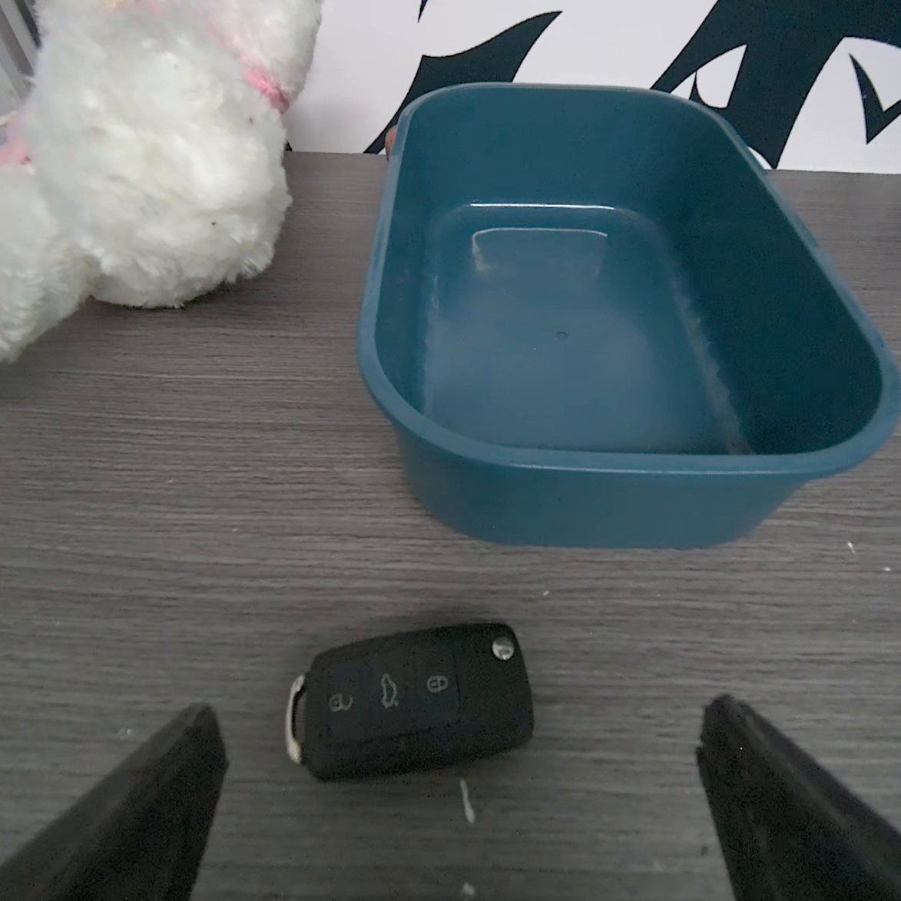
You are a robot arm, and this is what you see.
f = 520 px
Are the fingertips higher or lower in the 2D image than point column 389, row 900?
In the 2D image, the fingertips appear higher than point column 389, row 900.

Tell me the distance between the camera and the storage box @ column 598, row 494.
I'd estimate 151 mm.

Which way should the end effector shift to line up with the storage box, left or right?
My answer: right.

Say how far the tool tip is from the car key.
I'd put it at 52 mm.

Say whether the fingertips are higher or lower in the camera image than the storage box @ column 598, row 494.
The fingertips are lower in the camera image.

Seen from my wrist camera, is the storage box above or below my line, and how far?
It's 8 mm up.

